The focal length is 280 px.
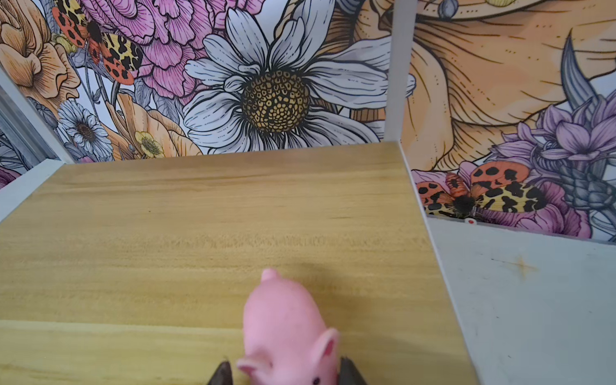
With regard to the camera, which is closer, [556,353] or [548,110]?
[556,353]

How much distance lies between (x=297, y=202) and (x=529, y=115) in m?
0.272

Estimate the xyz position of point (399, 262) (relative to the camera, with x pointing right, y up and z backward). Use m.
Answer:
(0.043, -0.032, -0.135)

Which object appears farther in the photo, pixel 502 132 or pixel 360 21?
pixel 502 132

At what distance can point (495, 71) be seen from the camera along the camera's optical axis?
289 millimetres

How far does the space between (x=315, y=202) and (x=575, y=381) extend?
0.264 meters

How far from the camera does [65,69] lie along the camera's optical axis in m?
0.461

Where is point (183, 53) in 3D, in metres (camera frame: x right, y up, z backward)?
(-0.170, 0.174, -0.376)

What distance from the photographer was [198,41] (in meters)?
0.359

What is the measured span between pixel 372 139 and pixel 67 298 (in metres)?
0.334

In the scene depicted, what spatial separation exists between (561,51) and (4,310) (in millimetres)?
436

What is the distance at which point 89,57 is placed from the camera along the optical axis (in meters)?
0.429

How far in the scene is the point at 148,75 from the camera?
41.5cm

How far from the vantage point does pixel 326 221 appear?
0.158 meters

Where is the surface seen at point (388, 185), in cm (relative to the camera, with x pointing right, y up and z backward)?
(4.9, 0.3, -17.7)

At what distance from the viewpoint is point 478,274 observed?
0.313 metres

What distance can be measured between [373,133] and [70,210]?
1.046 ft

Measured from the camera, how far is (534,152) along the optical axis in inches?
12.66

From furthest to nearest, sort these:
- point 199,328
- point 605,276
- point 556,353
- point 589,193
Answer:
point 589,193 > point 605,276 > point 556,353 > point 199,328

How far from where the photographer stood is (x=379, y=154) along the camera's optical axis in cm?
20.3

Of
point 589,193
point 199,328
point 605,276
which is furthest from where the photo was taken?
point 589,193

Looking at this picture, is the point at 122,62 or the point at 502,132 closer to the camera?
the point at 502,132

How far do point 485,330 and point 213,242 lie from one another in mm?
269
